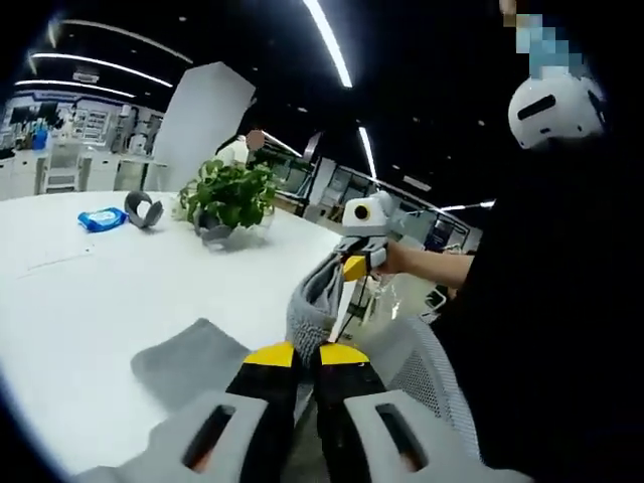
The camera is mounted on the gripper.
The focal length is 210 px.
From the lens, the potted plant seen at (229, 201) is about 70.2 centimetres away.
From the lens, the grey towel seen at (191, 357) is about 25.3 centimetres away.
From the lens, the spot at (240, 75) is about 279.6 centimetres away.
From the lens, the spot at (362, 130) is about 388.0 centimetres away.
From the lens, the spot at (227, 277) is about 53.2 centimetres away.
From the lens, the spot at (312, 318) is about 10.9 centimetres away.
